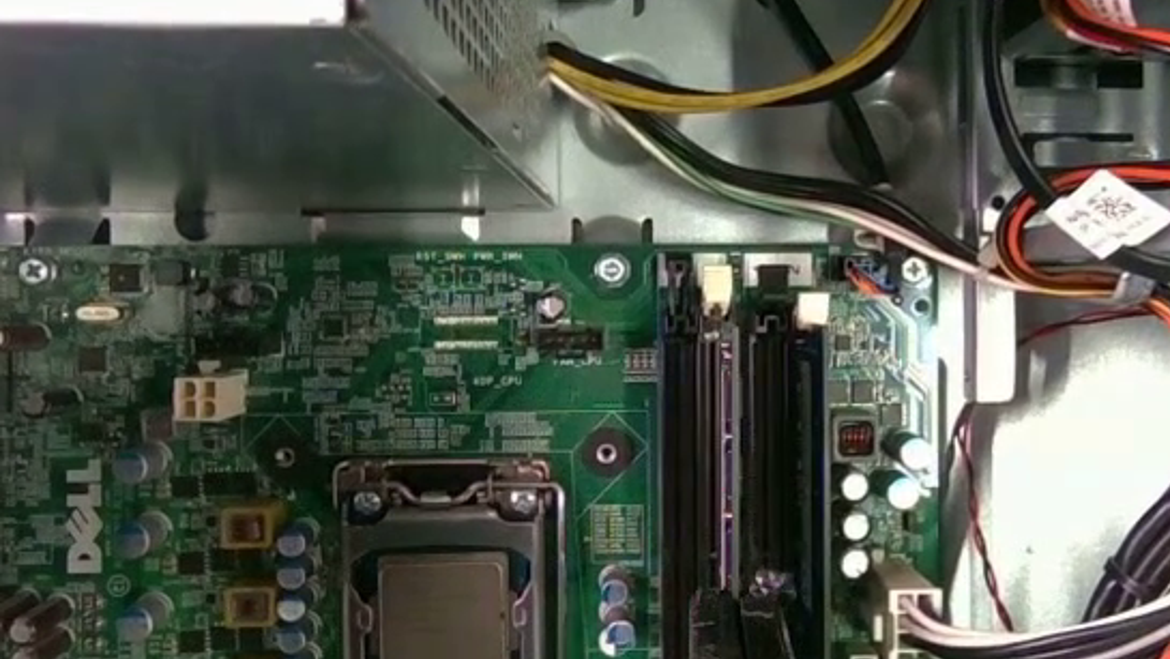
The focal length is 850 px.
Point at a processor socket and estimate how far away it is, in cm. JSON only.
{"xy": [443, 619], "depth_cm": 19.5}
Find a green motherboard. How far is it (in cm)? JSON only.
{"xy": [430, 348], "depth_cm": 20.1}
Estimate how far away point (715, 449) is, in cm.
19.7
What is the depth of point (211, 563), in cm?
19.7
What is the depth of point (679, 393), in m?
0.199
